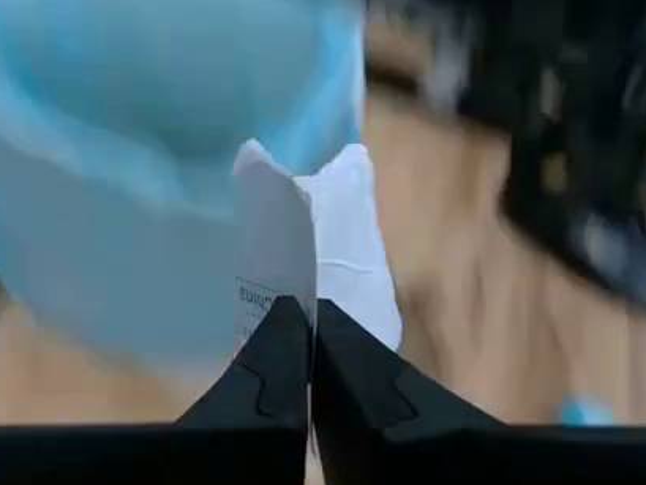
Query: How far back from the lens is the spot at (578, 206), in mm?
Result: 426 mm
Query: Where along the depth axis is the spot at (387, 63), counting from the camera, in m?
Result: 0.812 m
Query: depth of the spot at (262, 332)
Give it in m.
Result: 0.086 m
